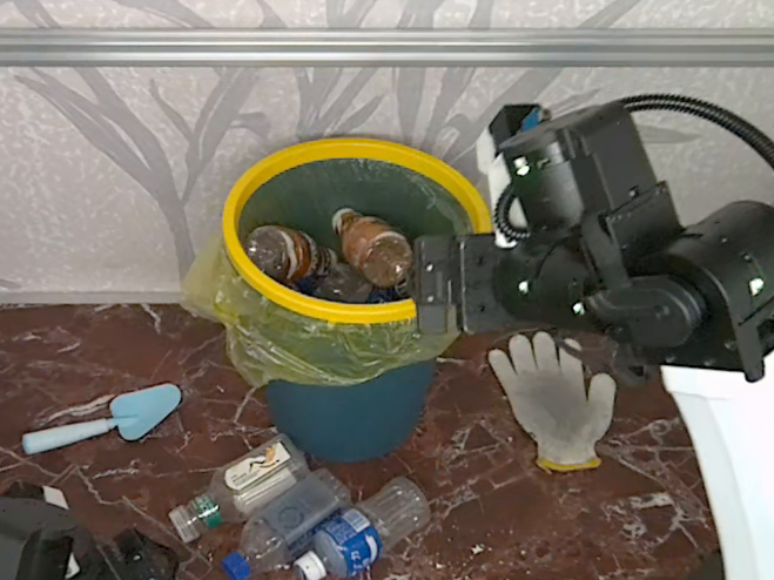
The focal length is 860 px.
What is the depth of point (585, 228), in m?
0.470
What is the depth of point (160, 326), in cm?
121.2
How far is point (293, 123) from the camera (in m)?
1.071
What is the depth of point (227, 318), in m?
0.878
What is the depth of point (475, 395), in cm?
114.4
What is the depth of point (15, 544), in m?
0.543
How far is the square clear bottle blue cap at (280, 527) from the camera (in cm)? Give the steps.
Edges: (226, 577), (335, 477)
Real size ≈ 16.5 cm
Apparent size = √((335 − 226)² + (577 − 477)²) = 148 px
Distance = focal length × real size / apparent size = 860 × 16.5 / 148 = 95.9 cm
